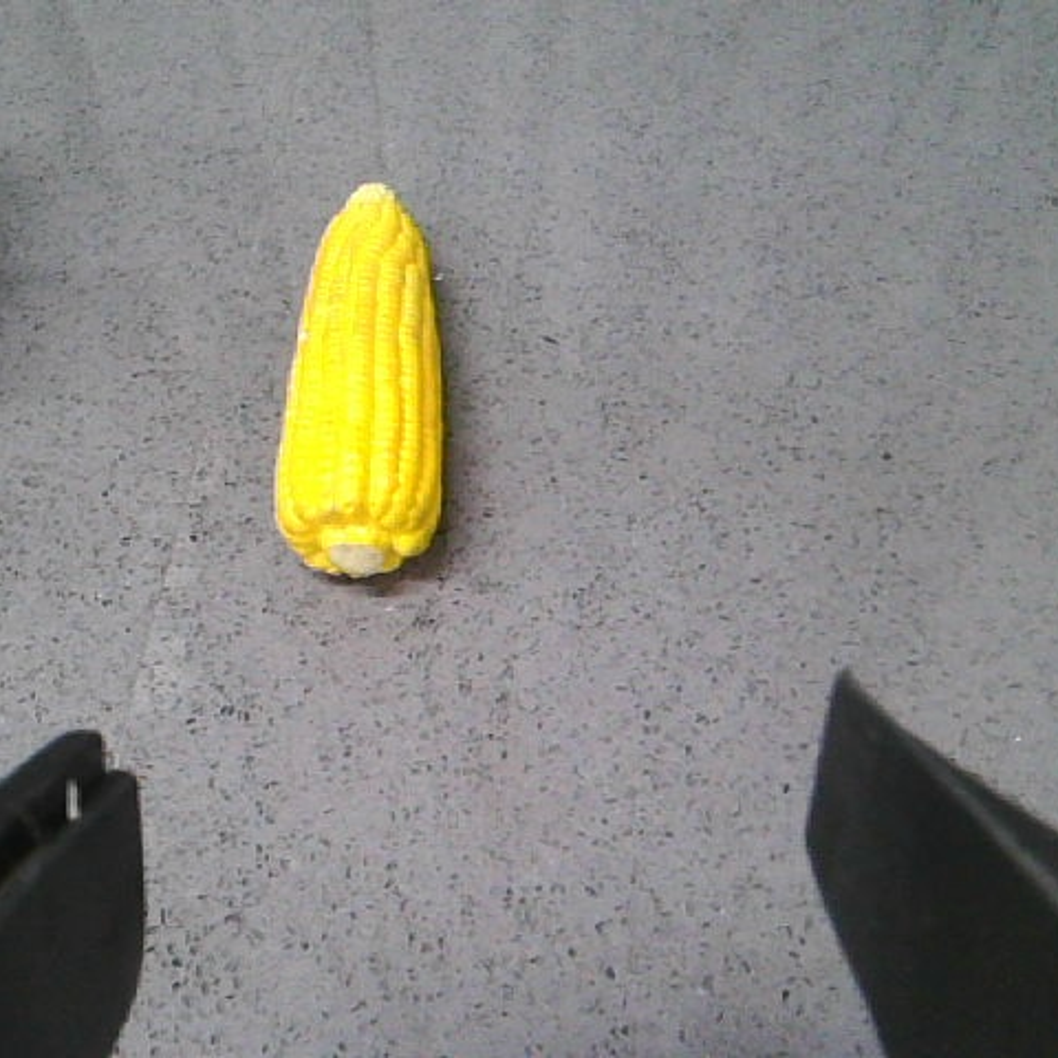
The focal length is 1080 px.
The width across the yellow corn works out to 4.8 centimeters.
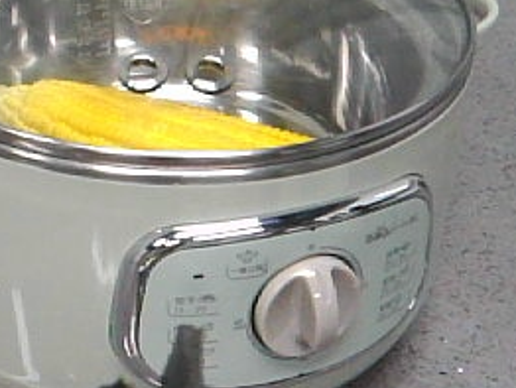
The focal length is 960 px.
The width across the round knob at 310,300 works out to 4.1 centimeters.
